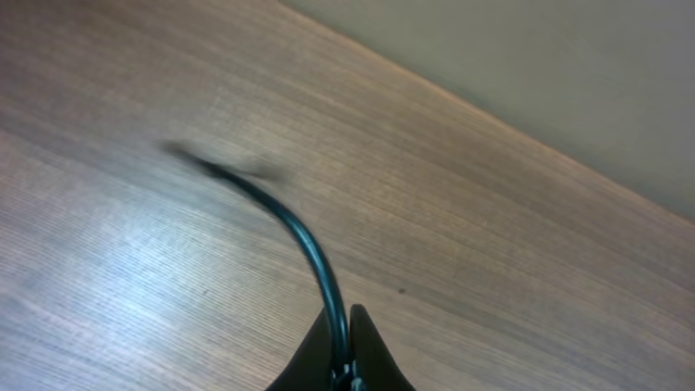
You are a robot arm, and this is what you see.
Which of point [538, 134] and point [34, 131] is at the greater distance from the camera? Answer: point [538, 134]
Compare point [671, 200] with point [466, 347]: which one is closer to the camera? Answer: point [466, 347]
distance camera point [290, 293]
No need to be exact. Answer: approximately 28 centimetres
